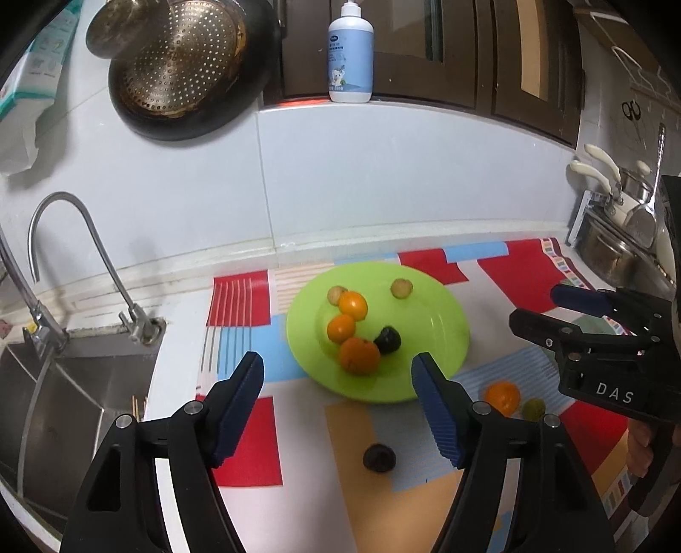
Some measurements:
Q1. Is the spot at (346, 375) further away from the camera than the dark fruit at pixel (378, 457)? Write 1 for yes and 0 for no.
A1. 1

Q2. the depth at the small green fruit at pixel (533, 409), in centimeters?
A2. Approximately 18.8 cm.

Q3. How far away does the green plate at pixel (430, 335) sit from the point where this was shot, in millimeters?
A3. Depth: 294 mm.

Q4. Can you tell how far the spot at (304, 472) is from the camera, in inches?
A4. Its depth is about 7.3 in.

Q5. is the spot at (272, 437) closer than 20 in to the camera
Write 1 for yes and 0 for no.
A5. 1

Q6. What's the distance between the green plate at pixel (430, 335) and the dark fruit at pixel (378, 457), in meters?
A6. Approximately 0.162 m.

